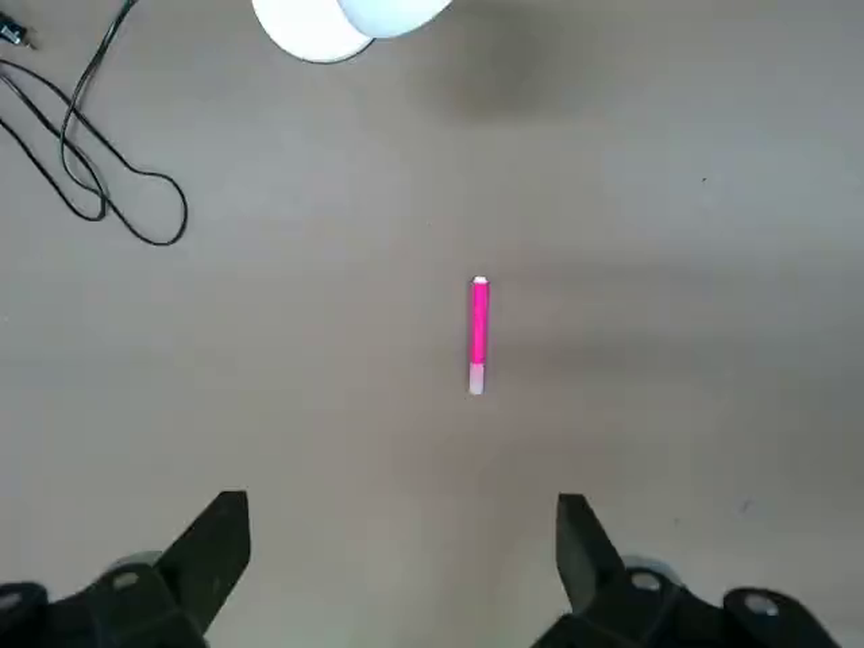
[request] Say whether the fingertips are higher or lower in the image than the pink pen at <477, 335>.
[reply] lower
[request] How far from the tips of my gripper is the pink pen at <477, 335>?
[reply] ~43.5 centimetres
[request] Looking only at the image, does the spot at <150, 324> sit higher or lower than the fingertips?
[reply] higher
